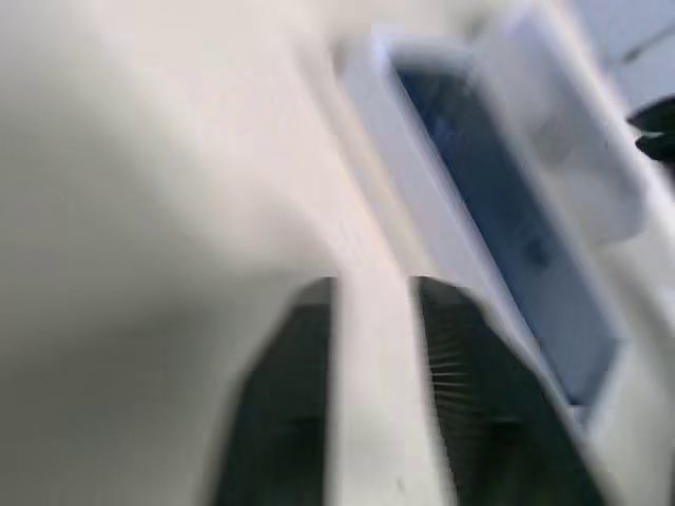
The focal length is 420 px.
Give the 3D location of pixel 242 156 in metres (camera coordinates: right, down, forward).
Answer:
(-0.030, -0.030, 0.124)

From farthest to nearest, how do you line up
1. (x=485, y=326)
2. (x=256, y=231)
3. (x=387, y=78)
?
1. (x=387, y=78)
2. (x=256, y=231)
3. (x=485, y=326)

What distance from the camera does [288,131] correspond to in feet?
0.461

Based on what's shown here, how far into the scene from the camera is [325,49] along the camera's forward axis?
0.169m

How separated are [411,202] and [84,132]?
107 mm

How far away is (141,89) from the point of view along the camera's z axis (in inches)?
4.38

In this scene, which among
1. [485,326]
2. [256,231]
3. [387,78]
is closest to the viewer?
[485,326]

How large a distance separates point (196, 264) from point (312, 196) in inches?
1.91

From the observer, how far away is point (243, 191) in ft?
0.390

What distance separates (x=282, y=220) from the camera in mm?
123

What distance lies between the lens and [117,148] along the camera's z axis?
101mm

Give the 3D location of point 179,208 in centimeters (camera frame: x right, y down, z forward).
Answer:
(-4.1, -1.2, 10.4)

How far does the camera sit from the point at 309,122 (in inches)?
5.85

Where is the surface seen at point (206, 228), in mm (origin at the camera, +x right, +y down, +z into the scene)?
(-35, -7, 107)

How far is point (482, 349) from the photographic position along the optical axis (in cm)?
7.1

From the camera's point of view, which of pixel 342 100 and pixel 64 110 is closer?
pixel 64 110

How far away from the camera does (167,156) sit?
0.355 feet

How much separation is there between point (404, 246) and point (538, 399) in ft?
0.310

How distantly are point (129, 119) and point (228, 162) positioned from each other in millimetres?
28

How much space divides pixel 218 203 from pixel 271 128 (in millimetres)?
39

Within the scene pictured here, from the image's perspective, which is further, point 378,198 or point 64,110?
point 378,198

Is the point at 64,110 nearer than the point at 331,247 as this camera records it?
Yes
